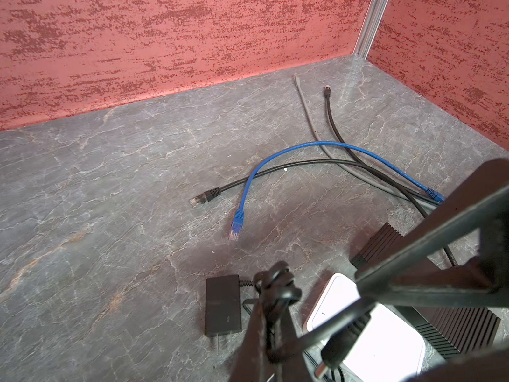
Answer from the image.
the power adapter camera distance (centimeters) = 21.3
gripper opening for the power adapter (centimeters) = 3.5
